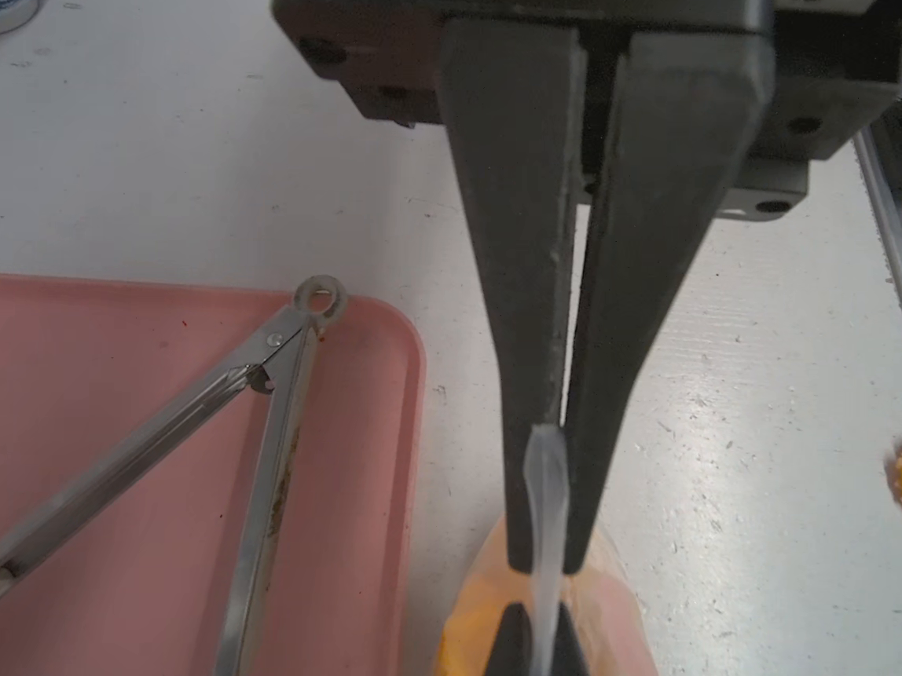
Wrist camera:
> How far does the hand need to go straight ahead to be even with the pink tray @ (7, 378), in mm? Just the number.
125
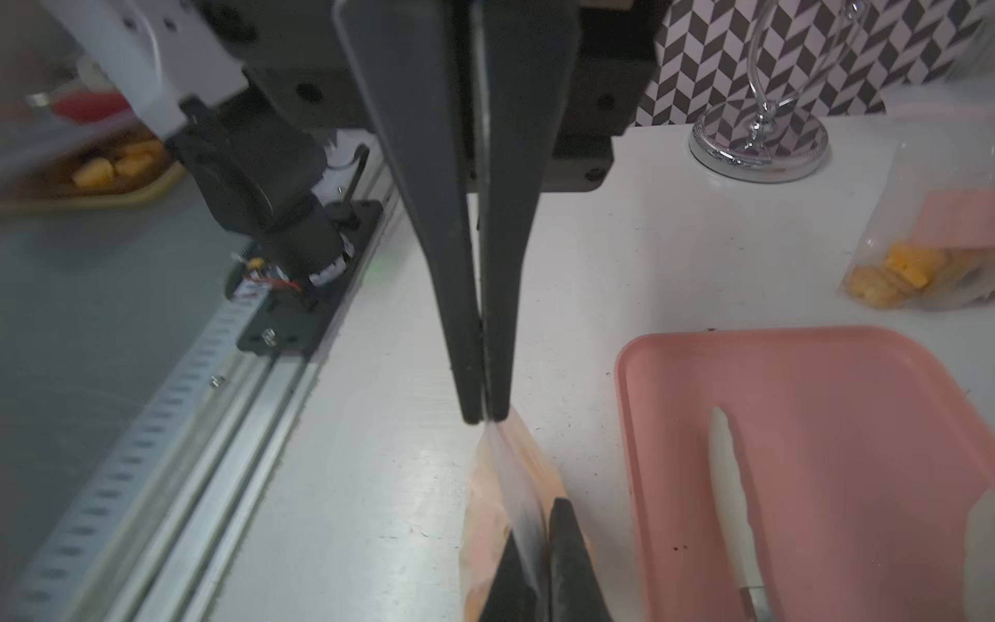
> How far does the hand need to go straight ahead to be even with the pink tray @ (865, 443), in mm? Just the number.
133
